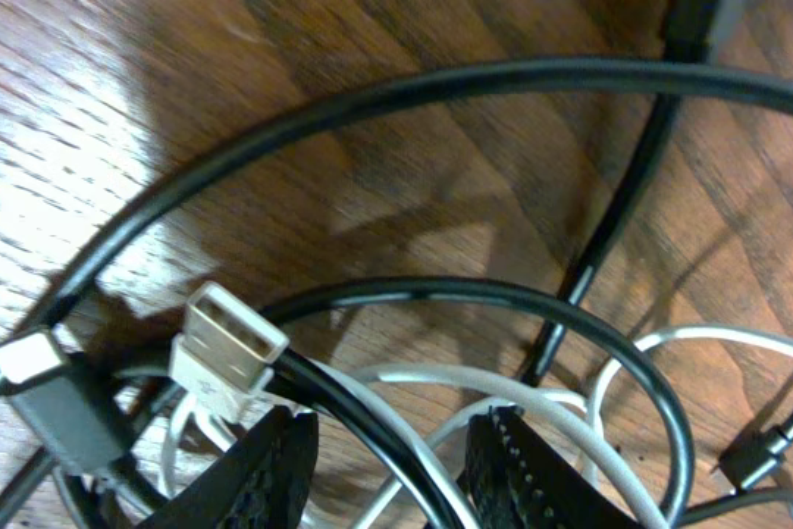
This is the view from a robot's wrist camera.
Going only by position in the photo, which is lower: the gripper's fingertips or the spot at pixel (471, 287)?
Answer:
The gripper's fingertips
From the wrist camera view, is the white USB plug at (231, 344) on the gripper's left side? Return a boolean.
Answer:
True
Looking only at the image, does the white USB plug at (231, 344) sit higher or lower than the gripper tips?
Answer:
Higher
